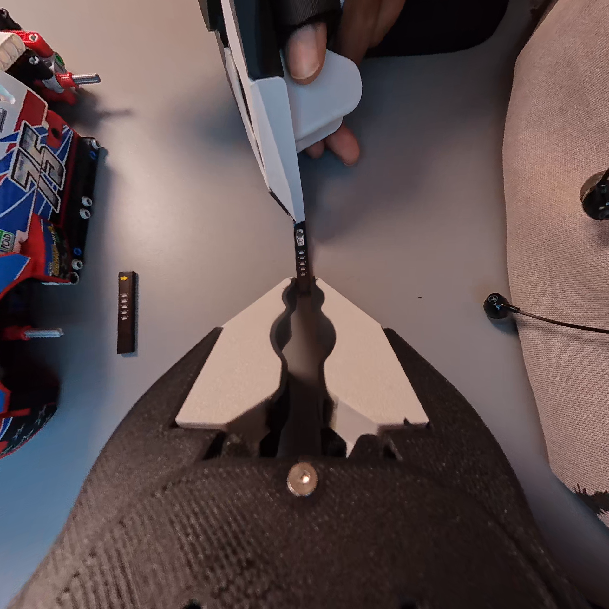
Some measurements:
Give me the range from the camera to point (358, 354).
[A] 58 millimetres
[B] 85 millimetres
B
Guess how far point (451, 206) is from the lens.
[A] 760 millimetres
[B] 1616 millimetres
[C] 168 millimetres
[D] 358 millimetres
C
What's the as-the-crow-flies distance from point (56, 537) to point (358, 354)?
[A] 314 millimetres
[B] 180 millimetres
B
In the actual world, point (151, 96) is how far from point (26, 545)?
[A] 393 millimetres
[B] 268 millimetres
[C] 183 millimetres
B
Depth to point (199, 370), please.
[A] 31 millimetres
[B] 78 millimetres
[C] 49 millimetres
B
